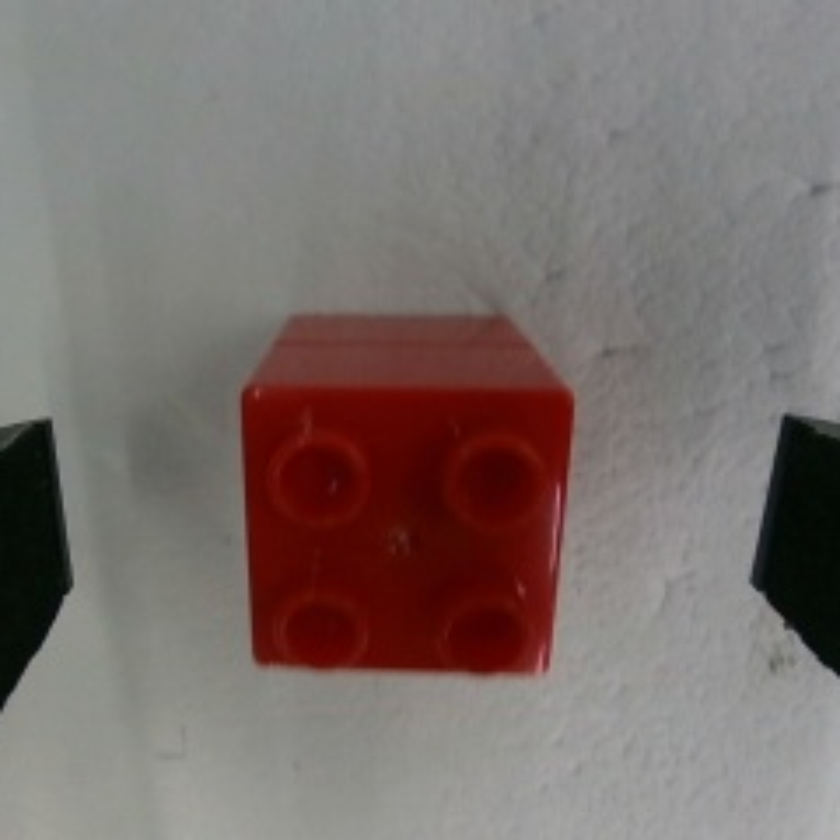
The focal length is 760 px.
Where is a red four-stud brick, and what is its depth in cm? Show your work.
Position in the image: (404, 512)
Edges: (246, 495), (565, 495)
Apparent span = 565 − 246 = 319 px
Actual span ≈ 3.3 cm
Distance from the camera = focal length × actual span ÷ apparent span = 760 × 3.3 ÷ 319 = 7.9 cm
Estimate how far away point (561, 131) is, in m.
0.103
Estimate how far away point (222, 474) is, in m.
0.120
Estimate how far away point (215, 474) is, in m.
0.120
